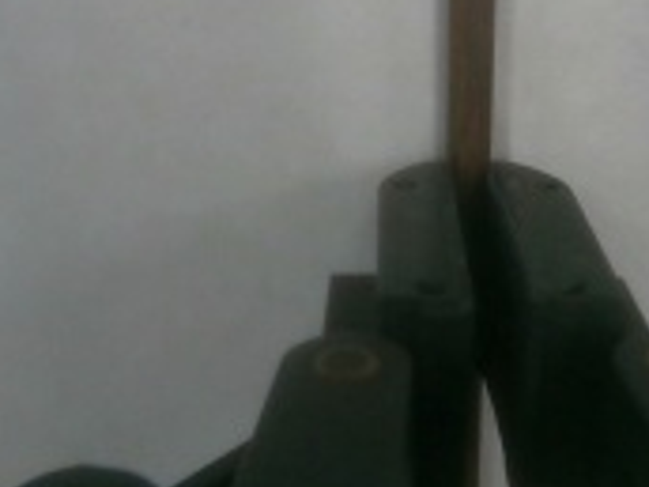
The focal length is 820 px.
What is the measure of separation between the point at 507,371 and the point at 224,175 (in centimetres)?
5.0

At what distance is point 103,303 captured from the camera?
11.4 centimetres

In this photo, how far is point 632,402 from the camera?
0.062m

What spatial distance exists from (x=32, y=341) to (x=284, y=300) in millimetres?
34

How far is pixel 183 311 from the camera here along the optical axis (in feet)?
0.373

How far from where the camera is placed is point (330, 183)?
0.108m

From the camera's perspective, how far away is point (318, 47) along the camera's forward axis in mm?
104

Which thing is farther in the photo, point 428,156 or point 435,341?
point 428,156

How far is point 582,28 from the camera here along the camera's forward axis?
0.102 metres

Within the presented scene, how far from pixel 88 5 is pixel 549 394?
0.073m

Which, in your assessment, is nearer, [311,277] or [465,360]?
[465,360]

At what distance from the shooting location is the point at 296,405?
0.062 metres

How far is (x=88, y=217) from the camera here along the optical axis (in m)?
0.111

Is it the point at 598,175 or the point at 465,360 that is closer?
the point at 465,360

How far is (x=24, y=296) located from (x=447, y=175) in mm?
59

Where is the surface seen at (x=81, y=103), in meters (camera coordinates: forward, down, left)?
(0.107, -0.018, 0.031)

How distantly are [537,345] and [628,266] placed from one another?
1.90 inches

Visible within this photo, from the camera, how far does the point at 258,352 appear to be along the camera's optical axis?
0.377 ft

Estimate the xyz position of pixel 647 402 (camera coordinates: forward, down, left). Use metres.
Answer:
(0.061, 0.012, -0.024)

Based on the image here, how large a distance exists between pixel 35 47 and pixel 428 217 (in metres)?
0.056

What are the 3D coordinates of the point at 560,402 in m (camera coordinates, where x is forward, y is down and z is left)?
(0.069, 0.013, -0.020)
